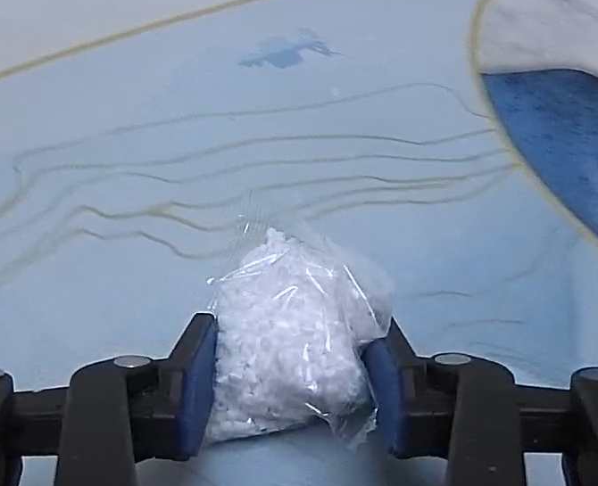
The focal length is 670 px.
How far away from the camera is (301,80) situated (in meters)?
0.239

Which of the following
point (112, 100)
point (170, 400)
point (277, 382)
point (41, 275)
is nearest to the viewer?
point (170, 400)

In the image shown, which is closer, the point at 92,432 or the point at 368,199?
the point at 92,432

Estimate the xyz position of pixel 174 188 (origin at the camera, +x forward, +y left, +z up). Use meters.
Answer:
(0.207, 0.039, 0.017)

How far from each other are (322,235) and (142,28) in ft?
0.409

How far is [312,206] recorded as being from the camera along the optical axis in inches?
8.06

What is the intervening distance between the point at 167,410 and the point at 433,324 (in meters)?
0.095

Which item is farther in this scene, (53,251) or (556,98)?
(556,98)

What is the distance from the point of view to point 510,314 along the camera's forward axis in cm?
18.4

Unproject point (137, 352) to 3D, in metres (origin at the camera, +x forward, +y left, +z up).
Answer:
(0.173, 0.042, -0.030)

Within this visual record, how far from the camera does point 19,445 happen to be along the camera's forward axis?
90mm

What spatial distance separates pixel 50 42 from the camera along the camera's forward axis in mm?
251

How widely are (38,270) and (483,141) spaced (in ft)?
0.498

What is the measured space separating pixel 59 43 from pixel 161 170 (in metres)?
0.087

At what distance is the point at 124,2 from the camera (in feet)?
0.882

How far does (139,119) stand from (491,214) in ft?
0.402

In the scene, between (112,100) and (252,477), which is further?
(112,100)

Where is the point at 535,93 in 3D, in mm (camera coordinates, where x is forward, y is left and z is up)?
(241, -91, 56)

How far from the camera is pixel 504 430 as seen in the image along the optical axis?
0.081 m

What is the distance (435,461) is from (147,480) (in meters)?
0.070

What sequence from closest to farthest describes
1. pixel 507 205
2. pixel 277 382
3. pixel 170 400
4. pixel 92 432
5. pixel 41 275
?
1. pixel 92 432
2. pixel 170 400
3. pixel 277 382
4. pixel 41 275
5. pixel 507 205

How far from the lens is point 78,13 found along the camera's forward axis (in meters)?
0.263

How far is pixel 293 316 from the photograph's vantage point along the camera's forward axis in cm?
14.7
